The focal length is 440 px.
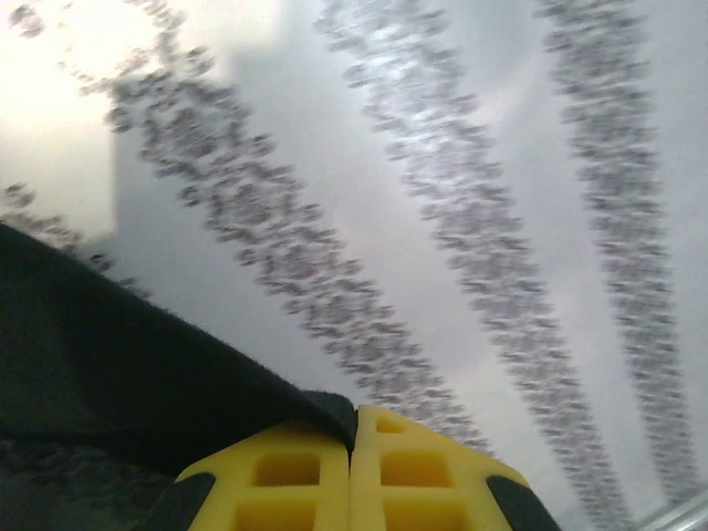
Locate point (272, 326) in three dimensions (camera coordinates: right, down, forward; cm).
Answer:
(-6.1, 4.7, 35.9)

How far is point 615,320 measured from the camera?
479mm

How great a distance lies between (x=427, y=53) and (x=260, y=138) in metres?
0.122

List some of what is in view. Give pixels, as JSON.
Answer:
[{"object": "cloth", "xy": [122, 383]}]

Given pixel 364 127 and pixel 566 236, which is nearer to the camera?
pixel 364 127

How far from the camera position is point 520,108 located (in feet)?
1.047

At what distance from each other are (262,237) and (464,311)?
20.4 centimetres

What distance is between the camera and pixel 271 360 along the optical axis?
1.233 ft

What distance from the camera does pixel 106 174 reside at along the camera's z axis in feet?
0.873

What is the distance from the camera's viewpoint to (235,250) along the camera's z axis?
315 millimetres

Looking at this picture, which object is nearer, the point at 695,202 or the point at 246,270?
the point at 246,270

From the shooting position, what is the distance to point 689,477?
76.9cm

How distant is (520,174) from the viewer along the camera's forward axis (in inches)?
13.68

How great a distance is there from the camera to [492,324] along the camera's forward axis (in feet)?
1.407

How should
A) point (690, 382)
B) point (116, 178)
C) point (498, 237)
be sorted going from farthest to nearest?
point (690, 382) > point (498, 237) > point (116, 178)

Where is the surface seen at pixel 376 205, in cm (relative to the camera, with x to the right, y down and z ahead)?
(2.2, -4.8, 32.7)

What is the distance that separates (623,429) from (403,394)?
38.9 cm

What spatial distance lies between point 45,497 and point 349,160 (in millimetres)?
394
